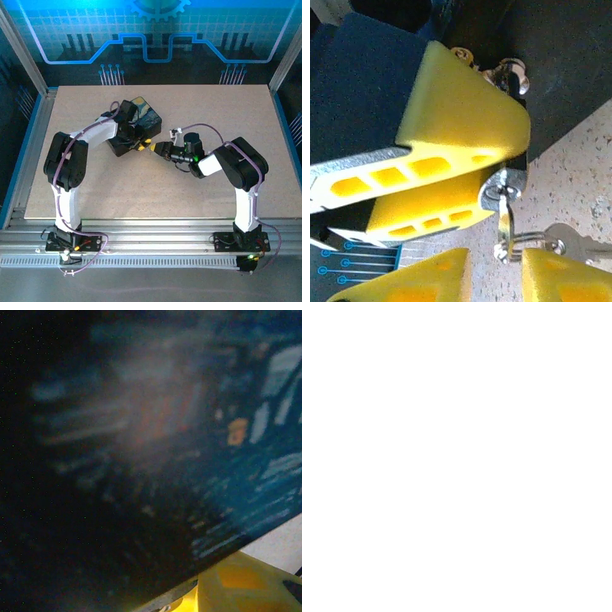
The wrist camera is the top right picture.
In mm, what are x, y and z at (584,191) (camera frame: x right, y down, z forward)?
(62, 20, 162)

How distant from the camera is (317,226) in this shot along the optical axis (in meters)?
0.130

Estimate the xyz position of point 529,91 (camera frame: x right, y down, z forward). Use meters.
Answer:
(0.031, -0.027, 0.148)

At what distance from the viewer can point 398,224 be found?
0.413 feet

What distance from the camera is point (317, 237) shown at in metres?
0.132

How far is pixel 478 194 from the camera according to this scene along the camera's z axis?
0.384 feet

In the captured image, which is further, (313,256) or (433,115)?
(313,256)

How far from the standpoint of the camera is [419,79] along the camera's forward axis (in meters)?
0.089

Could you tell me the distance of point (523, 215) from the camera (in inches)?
8.51

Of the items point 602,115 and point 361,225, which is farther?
point 602,115

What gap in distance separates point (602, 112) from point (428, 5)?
0.104 m

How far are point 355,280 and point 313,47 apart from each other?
0.686 meters

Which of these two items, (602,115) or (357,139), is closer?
(357,139)

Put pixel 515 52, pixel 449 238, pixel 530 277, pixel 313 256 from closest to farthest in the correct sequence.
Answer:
pixel 530 277, pixel 515 52, pixel 449 238, pixel 313 256

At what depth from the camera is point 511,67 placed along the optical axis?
0.126 m

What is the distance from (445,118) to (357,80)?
1.04 inches

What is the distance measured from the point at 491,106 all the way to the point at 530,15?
0.038 metres

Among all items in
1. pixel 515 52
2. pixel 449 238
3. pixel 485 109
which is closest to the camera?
pixel 485 109

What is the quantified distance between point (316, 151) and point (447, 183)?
5.4 centimetres

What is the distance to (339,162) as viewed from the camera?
0.268ft

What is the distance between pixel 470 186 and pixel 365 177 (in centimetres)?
4.4

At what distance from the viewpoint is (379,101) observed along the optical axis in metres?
0.087

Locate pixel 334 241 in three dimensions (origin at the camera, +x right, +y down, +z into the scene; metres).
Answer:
(-0.051, 0.037, 0.142)
